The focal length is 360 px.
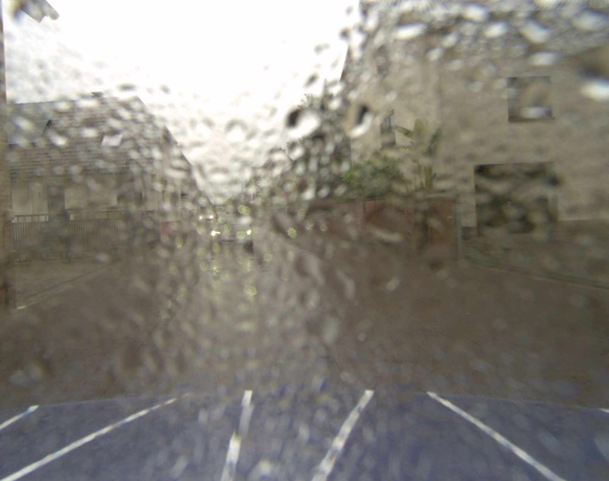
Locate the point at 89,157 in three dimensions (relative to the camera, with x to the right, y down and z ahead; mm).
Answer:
(-10642, -4051, 15990)

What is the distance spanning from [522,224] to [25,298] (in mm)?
13393

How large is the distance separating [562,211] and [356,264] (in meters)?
6.53

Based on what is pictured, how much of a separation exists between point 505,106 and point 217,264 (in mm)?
9695

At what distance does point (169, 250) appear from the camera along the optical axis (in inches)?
591

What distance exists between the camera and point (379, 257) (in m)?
11.0

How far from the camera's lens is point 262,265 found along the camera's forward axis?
36.0 feet

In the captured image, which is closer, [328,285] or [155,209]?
[328,285]

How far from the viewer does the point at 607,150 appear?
1195 centimetres

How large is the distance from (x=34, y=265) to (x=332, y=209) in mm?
12883

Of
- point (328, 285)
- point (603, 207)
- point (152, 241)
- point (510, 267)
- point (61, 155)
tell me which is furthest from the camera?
point (61, 155)

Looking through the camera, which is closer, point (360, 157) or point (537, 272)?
point (537, 272)

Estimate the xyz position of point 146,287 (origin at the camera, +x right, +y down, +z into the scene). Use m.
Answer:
(-3.57, 1.05, 7.69)

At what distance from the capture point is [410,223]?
34.4 feet

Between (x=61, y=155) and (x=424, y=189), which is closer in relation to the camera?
(x=424, y=189)

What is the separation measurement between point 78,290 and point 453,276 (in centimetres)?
827

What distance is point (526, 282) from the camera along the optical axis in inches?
304

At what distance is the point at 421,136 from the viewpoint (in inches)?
453

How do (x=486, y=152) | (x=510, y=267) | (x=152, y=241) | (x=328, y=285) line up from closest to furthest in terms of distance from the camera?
1. (x=328, y=285)
2. (x=510, y=267)
3. (x=486, y=152)
4. (x=152, y=241)

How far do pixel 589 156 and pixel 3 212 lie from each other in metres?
14.9

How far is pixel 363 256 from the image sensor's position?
37.4ft

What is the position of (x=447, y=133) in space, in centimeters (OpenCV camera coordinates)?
(402, -314, 1093)

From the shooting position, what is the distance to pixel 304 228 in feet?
79.6
